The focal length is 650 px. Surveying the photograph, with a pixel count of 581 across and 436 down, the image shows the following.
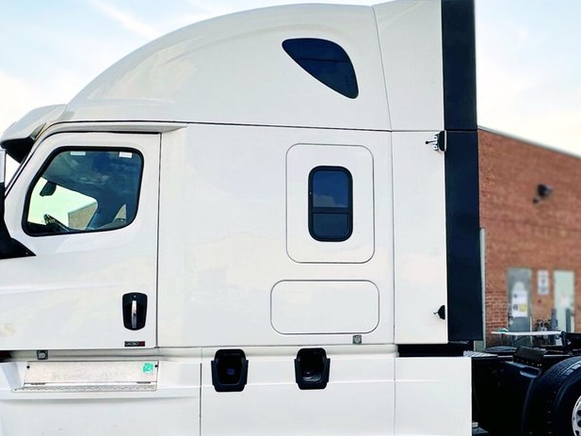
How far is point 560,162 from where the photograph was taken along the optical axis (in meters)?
19.8

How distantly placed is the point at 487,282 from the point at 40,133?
1398cm

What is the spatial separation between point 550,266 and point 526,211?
6.73 ft

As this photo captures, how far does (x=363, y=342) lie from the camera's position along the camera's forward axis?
182 inches

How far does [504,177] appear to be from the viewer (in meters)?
18.0

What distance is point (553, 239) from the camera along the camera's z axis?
19260 millimetres

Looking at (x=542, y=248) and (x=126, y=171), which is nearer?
(x=126, y=171)

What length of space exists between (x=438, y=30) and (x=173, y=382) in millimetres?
3293

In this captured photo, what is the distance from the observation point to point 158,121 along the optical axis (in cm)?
482

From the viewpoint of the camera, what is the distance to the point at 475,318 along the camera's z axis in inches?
183

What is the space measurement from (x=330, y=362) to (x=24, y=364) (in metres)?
2.10

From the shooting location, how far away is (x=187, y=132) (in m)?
4.82

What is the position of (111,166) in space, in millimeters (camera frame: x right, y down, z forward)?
(-1244, -352, 4866)

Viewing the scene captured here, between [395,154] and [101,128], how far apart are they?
6.99ft

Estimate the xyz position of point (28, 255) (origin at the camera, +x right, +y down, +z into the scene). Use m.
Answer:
(-1.77, 0.28, 4.68)

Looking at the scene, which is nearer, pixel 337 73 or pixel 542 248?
pixel 337 73

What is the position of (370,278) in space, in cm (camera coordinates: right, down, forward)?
(61, 45, 469)

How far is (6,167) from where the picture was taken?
532cm

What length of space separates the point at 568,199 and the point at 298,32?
57.0ft

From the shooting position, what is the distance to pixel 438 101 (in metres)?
4.93

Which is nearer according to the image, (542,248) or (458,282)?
(458,282)
